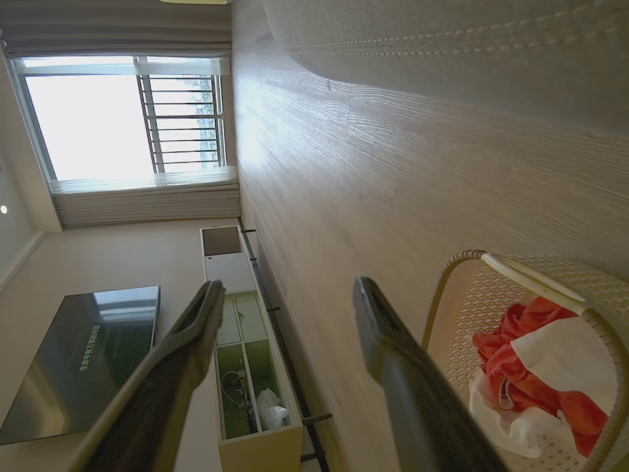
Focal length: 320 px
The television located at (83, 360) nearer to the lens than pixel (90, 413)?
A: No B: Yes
A
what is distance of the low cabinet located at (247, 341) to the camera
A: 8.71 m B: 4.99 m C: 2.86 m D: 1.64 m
D
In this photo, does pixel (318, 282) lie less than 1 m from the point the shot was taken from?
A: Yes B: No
B
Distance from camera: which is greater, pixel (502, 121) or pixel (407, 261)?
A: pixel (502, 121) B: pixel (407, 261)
B
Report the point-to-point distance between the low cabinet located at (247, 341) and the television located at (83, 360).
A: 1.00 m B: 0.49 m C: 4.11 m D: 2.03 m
A
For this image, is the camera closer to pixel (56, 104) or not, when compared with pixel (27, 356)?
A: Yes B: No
B
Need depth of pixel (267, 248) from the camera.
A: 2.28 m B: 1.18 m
A
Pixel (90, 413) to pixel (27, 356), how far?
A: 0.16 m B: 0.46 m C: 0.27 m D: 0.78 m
D
